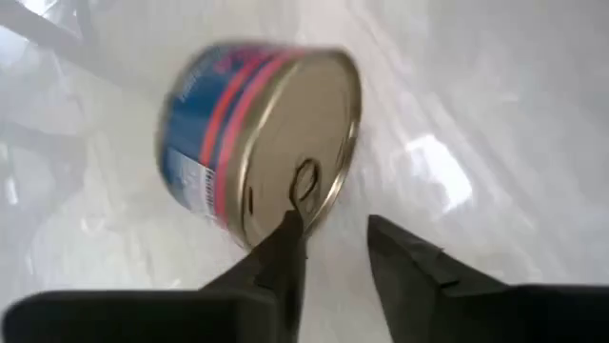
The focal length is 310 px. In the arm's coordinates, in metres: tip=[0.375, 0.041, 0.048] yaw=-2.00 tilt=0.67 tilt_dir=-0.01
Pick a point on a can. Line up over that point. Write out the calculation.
Can: at (262, 143)
Going straight down, the gripper lands at: (360, 233)
Gap right in the image ≈ -0.018 m
Gap up in the image ≈ 0.024 m
Image right, in the arm's axes = (cos(yaw), sin(yaw)) = (cos(-2.00), sin(-2.00)) = (-0.416, -0.909)
Image up, in the arm's axes = (-sin(yaw), cos(yaw)) = (0.909, -0.416)
Move = gap right × image right + gap up × image up = -0.018 × (-0.416, -0.909) + 0.024 × (0.909, -0.416) = (0.029, 0.006) m
Goal = tip + move = (0.375, 0.041) + (0.029, 0.006) = (0.404, 0.047) m
Distance to move = √(0.029² + 0.006²) = 0.030 m
Lined up to begin with (within 0.02 m)? 0.030 ≥ 0.02, so no
